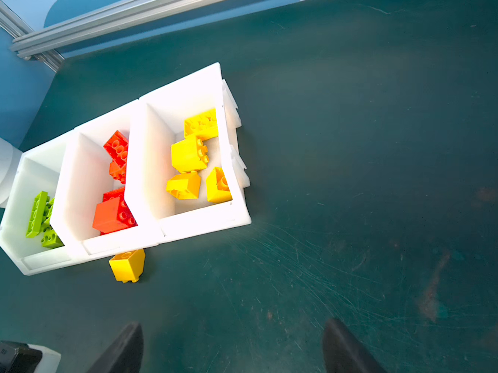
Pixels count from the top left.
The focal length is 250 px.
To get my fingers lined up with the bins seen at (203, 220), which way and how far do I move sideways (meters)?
0.02 left
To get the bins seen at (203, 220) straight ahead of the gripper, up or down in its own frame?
down
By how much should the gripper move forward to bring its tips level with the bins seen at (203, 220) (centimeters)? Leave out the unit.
18
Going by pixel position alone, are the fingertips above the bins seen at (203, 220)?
no
